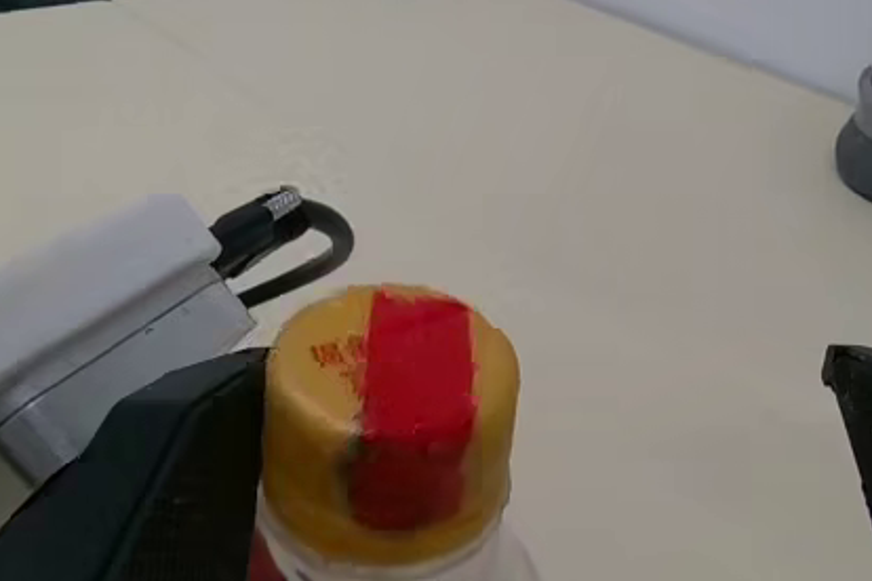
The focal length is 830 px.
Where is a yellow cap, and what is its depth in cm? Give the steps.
Position in the image: (390, 379)
Opposite edges: (383, 565), (396, 287)
Span in pixels = sqrt((396 - 383)**2 + (565 - 287)**2) = 278 px
True span ~ 3.3 cm
Distance from the camera = focal length * true span / span in pixels = 830 * 3.3 / 278 = 9.9 cm
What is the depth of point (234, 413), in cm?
8.5
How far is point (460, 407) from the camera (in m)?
0.089
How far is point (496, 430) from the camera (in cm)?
9.2
